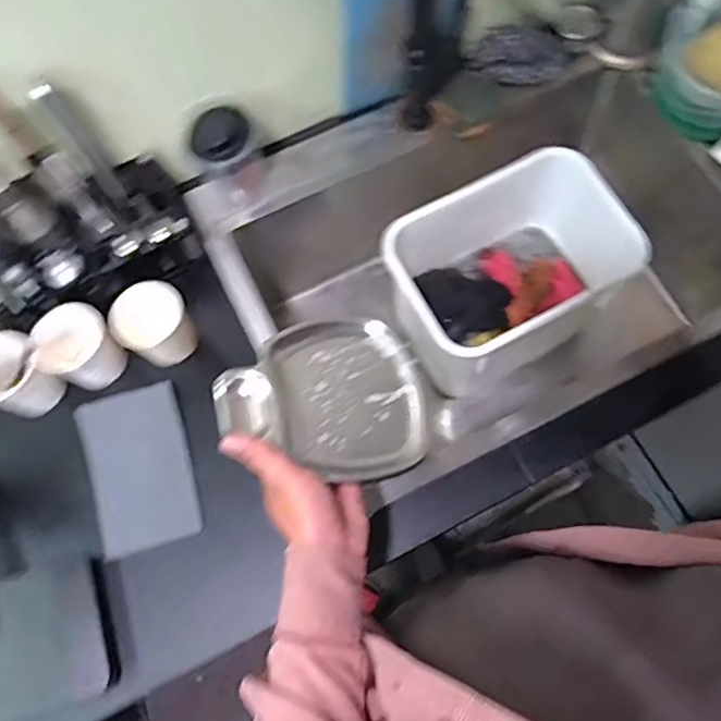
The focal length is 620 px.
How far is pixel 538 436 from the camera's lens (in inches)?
25.98

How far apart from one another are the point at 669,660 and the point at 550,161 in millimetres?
660

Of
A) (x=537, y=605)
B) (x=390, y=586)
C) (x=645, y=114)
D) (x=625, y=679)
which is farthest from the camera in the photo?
(x=390, y=586)

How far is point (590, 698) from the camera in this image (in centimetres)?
24.0

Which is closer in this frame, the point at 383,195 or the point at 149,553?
the point at 149,553

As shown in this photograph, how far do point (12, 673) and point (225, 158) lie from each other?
1.820ft

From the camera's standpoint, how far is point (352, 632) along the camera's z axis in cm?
45.2

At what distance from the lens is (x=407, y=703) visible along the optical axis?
31.3 cm

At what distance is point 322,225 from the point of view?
914 millimetres

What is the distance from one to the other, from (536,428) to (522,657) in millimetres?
373

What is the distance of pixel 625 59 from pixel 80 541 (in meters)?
0.861

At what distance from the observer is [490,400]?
884mm

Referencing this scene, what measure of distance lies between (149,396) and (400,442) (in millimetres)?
294

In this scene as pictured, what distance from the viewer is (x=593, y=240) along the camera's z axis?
0.807 m

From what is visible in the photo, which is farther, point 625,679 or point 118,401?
point 118,401

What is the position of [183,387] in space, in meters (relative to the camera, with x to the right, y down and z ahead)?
(-0.199, 0.031, 0.714)

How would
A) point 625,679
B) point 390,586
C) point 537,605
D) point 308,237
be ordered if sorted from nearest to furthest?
point 625,679 → point 537,605 → point 308,237 → point 390,586

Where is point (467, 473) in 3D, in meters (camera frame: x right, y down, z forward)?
(0.114, 0.120, 0.648)

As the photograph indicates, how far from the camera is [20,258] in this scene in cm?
67.5

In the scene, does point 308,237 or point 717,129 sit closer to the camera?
point 717,129

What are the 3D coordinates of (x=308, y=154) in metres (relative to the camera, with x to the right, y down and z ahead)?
(-0.064, -0.257, 0.797)

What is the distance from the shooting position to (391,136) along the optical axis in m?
0.799

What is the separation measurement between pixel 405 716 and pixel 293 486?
21.5 centimetres
